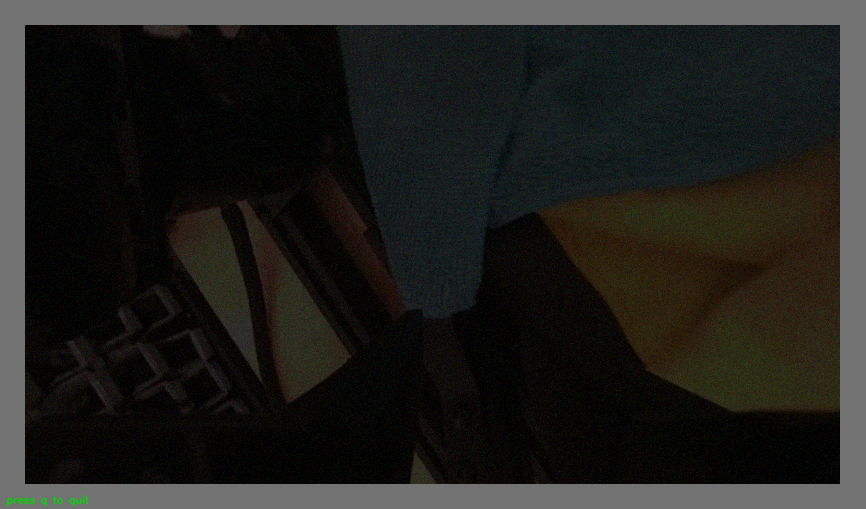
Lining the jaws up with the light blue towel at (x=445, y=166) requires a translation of 1 cm to the left and 4 cm up.
